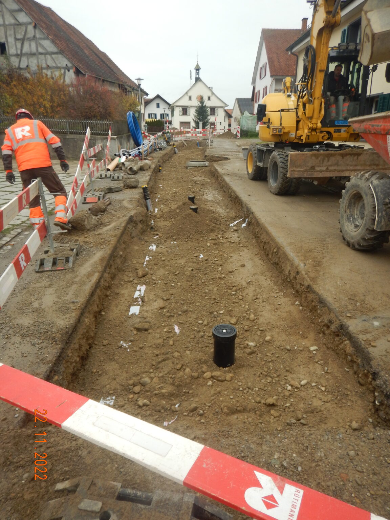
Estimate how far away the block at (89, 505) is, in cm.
150.7
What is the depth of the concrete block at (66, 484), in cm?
164.7
